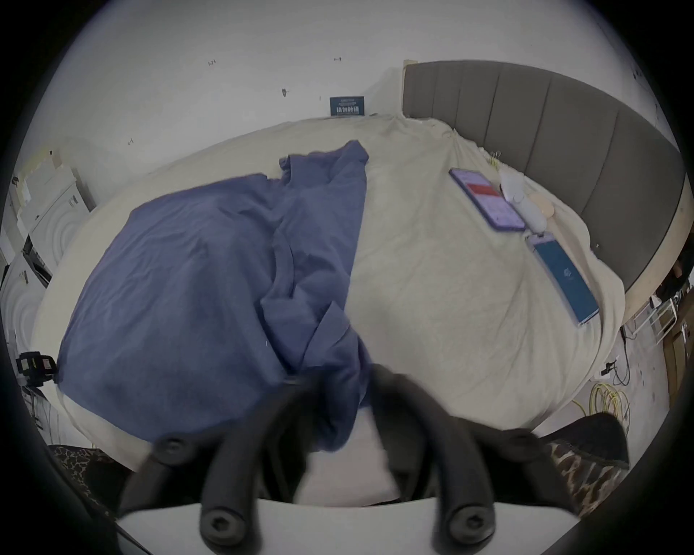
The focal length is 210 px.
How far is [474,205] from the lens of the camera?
266 mm

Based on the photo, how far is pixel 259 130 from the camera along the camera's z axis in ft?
2.50

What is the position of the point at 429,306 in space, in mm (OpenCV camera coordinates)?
(76, 26, 178)

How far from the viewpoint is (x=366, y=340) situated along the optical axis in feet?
0.54

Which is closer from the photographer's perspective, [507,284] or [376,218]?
[507,284]

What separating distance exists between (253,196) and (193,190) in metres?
0.17

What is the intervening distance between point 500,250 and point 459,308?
118 millimetres

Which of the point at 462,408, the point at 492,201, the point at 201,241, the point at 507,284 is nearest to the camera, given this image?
the point at 462,408

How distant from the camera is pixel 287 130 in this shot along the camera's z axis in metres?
0.62

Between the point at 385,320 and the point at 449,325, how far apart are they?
59 millimetres

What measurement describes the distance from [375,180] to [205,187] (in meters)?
0.31

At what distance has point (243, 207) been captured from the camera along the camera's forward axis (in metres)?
0.26

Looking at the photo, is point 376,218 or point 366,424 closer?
point 366,424

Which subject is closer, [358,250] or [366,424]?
[366,424]

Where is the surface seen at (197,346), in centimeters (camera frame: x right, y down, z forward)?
(-13.0, 6.0, 14.1)

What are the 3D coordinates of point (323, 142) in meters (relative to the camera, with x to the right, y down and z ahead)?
(-0.061, -0.345, 0.448)

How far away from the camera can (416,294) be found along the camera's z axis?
0.608 feet

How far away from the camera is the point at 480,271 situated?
0.646 feet

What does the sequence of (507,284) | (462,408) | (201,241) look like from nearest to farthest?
(462,408), (507,284), (201,241)

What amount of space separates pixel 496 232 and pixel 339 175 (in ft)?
0.81

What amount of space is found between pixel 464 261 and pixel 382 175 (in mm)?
202

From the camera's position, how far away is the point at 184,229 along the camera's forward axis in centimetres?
24.2

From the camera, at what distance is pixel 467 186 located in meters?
0.29
